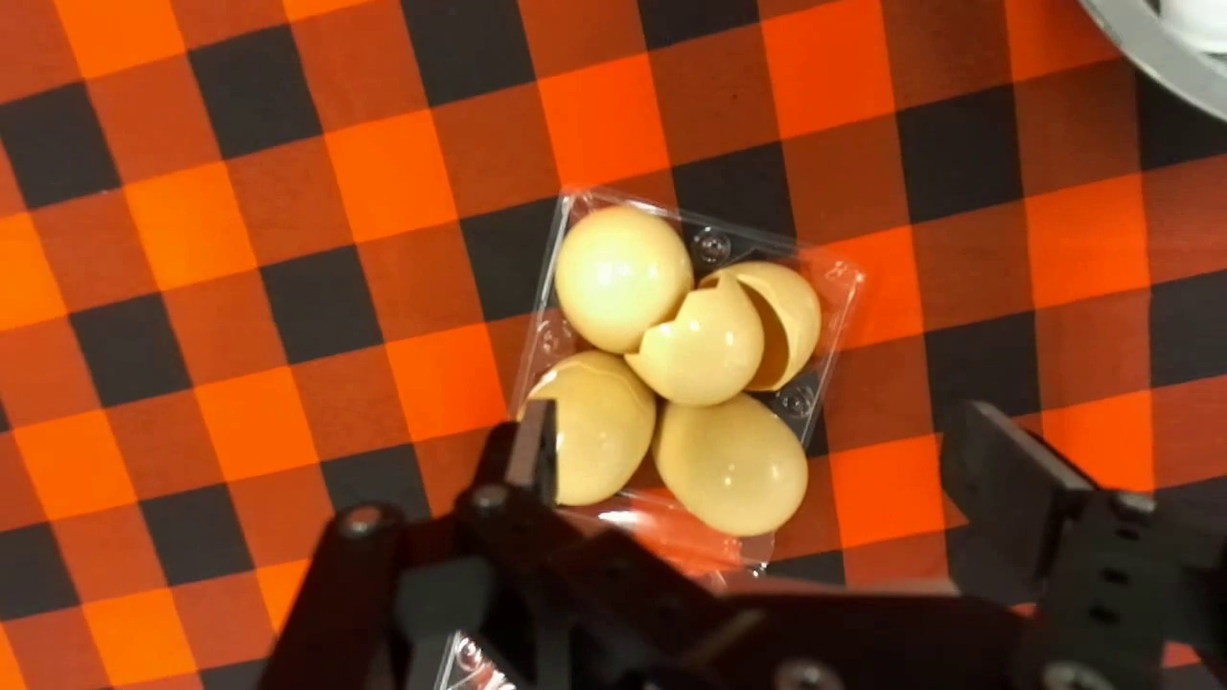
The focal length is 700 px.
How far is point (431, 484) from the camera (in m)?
0.287
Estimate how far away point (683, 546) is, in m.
0.283
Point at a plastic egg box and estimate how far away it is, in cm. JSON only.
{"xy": [645, 511], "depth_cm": 28.0}
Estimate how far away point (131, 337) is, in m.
0.280
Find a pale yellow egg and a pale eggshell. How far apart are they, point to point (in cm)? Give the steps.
Pale yellow egg: pixel (781, 293), depth ≈ 21.9 cm
Pale eggshell: pixel (607, 401), depth ≈ 22.7 cm
Difference in the image plane ≈ 6.4 cm
Depth difference = 22.7 - 21.9 = 0.8 cm
Distance = sqrt(difference in the image plane^2 + depth difference^2) = sqrt(6.4^2 + 0.8^2) = 6.4 cm
